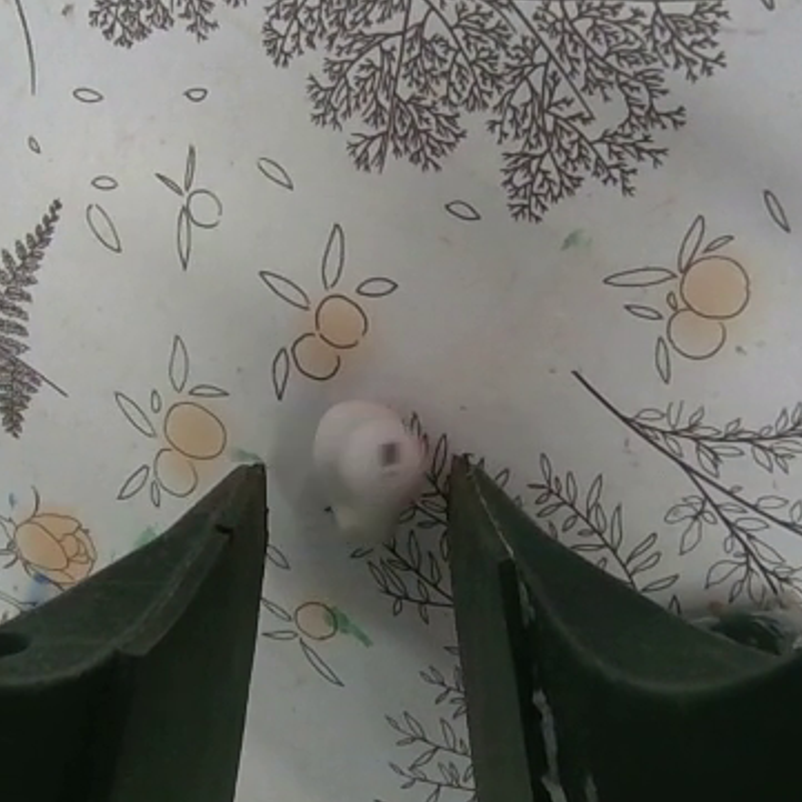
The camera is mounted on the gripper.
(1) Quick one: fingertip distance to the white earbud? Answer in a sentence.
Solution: Right now, the white earbud is 0.6 centimetres from the gripper tips.
